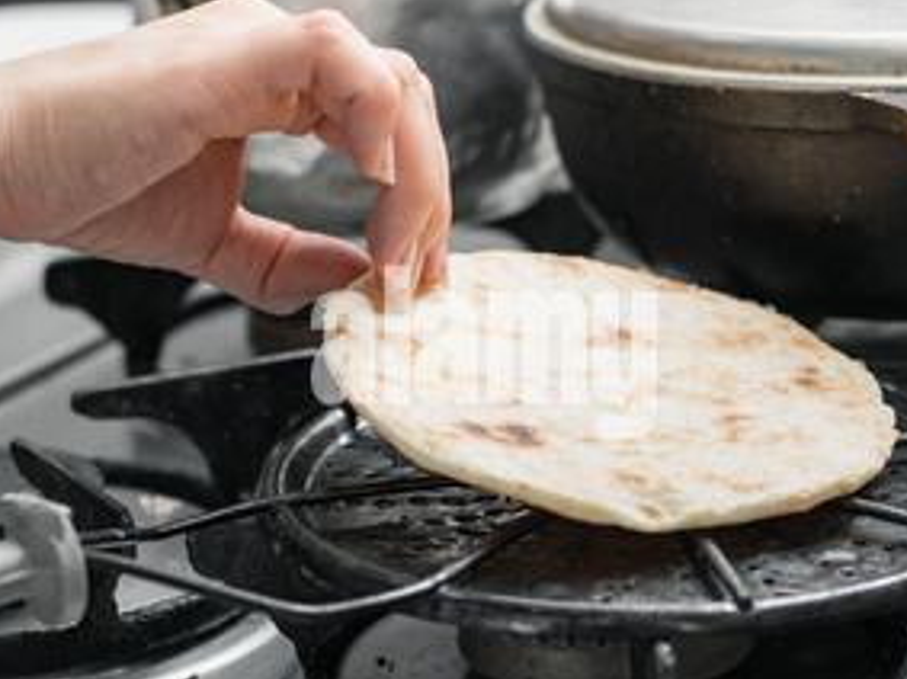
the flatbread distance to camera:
954 mm
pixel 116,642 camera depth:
970 mm
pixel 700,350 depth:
986 mm
